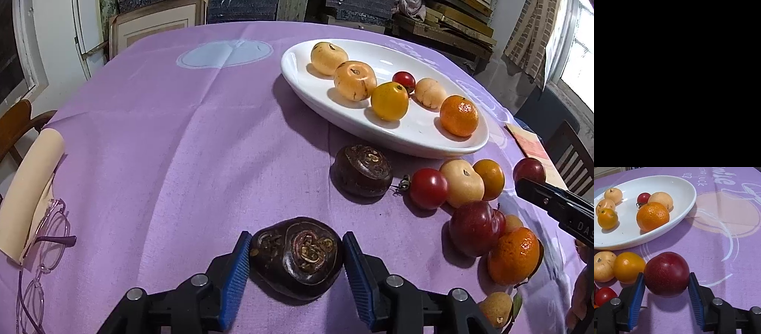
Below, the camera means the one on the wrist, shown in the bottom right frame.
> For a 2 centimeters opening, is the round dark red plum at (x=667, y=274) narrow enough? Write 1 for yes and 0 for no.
0
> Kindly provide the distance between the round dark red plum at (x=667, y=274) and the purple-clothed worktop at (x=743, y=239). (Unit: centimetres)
Somewhere around 14 centimeters.
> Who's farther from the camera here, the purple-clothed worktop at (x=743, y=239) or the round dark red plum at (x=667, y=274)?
The farther one is the purple-clothed worktop.
